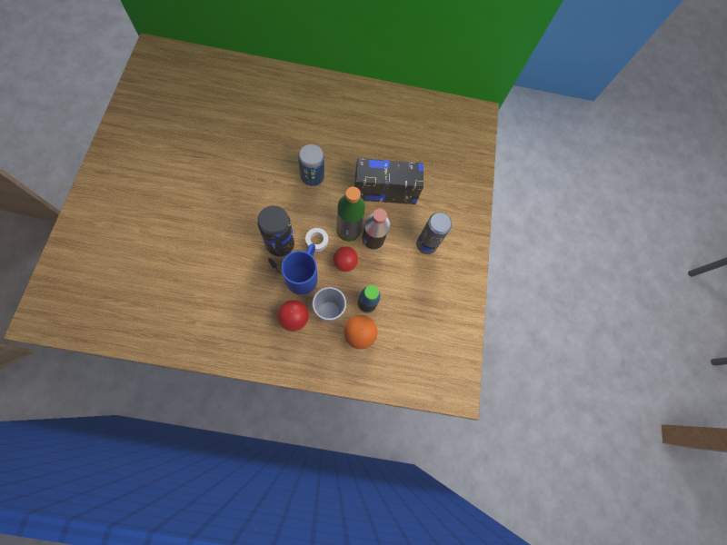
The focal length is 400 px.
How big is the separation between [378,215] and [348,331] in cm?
25.4

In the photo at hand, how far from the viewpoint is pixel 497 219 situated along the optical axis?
1766 millimetres

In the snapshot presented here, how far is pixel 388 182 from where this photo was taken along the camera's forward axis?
0.947 metres

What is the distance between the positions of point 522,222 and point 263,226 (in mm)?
1311

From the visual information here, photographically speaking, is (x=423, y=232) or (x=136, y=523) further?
(x=423, y=232)

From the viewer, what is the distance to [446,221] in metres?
0.880

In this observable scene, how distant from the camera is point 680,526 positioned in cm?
144.4

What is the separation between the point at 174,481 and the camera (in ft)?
2.072

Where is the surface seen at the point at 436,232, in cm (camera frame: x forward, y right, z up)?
(87.2, 15.8, 8.7)

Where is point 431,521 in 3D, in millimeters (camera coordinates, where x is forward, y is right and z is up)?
(654, 110, -404)

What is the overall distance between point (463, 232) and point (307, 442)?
3.031ft

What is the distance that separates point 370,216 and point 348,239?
4.39 inches

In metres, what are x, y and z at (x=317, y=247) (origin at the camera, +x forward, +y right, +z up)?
(0.957, -0.109, 0.059)

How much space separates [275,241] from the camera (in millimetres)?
865

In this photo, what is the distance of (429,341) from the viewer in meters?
0.930

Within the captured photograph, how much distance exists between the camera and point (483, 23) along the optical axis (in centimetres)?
94.1

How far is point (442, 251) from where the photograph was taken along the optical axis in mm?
1003

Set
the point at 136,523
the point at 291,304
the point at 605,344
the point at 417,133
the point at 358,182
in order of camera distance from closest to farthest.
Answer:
the point at 136,523, the point at 291,304, the point at 358,182, the point at 417,133, the point at 605,344

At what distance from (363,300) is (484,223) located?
1.316 feet

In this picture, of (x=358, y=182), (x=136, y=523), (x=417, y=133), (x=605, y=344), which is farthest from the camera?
(x=605, y=344)

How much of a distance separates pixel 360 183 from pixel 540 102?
1503mm

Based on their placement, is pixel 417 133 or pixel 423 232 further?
pixel 417 133
